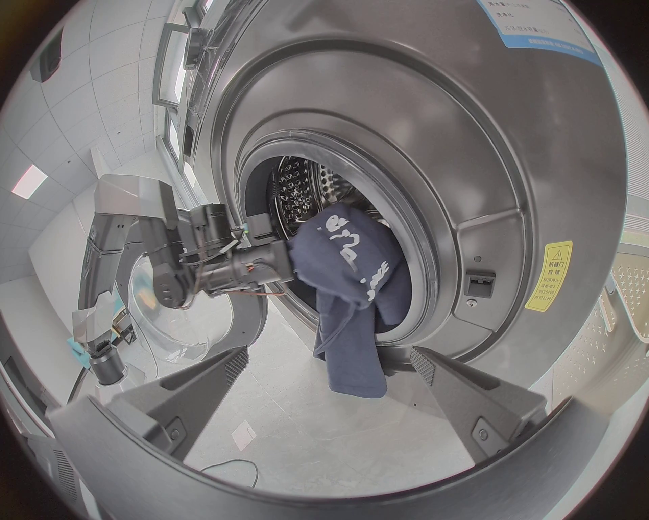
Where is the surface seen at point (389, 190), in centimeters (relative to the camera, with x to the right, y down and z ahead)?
(4.3, -4.7, 10.8)

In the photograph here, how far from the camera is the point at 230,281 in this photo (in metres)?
0.218

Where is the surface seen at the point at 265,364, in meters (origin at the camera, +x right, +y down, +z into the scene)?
(-0.261, 0.465, 0.690)

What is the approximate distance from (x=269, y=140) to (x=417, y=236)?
0.505 feet

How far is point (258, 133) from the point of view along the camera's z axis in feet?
0.490

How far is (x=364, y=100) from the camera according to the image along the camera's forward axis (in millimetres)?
80

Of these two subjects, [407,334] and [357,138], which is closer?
[357,138]

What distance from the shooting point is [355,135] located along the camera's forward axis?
3.94 inches

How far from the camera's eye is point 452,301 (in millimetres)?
123

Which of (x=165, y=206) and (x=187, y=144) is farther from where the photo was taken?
(x=187, y=144)

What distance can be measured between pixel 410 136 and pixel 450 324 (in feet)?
0.514

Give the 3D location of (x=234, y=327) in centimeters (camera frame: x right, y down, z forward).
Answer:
(-22.7, 17.0, 39.5)

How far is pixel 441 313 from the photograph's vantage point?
0.138 metres

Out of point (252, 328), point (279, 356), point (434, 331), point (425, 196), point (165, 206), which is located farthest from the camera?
point (279, 356)

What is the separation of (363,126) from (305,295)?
1.053 feet

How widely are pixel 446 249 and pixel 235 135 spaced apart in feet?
0.811

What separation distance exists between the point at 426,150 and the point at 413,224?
0.049 m

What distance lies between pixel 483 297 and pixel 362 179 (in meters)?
0.124

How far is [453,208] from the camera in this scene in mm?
89

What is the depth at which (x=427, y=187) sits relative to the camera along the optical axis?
9.3 cm

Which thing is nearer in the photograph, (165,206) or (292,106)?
(292,106)

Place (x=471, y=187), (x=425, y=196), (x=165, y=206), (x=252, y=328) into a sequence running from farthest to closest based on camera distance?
1. (x=252, y=328)
2. (x=165, y=206)
3. (x=425, y=196)
4. (x=471, y=187)

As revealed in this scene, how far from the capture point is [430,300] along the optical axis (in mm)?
137
